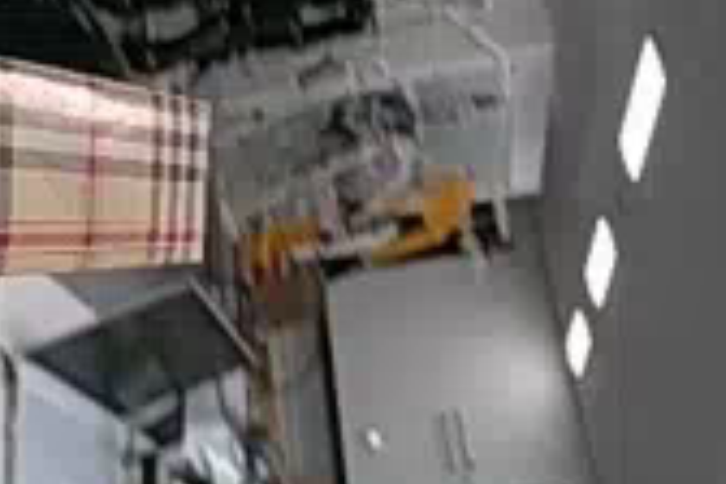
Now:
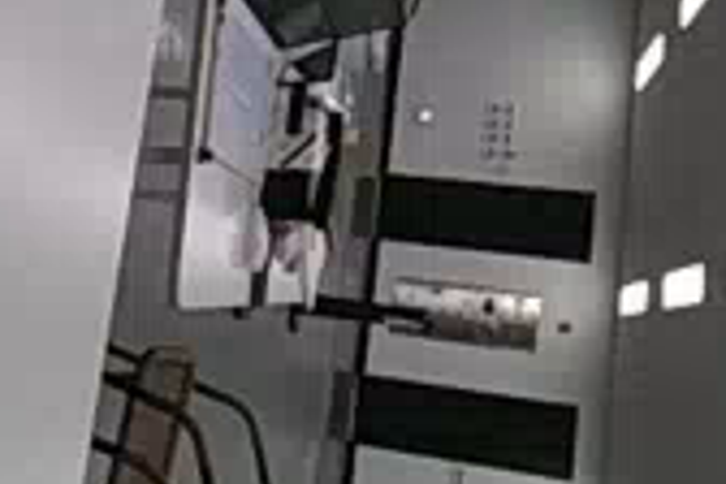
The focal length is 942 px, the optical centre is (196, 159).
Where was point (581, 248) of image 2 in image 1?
out of view
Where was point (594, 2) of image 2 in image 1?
[506, 295]
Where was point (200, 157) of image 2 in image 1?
out of view
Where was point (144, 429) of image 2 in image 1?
out of view
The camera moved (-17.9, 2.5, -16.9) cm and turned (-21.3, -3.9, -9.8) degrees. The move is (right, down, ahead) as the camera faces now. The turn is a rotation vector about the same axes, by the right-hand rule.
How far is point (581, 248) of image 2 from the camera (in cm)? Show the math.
In image 1: out of view, so can't triangulate
Depth ≈ 834.0 cm
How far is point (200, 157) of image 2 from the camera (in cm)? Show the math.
In image 1: out of view, so can't triangulate
Depth ≈ 126.5 cm
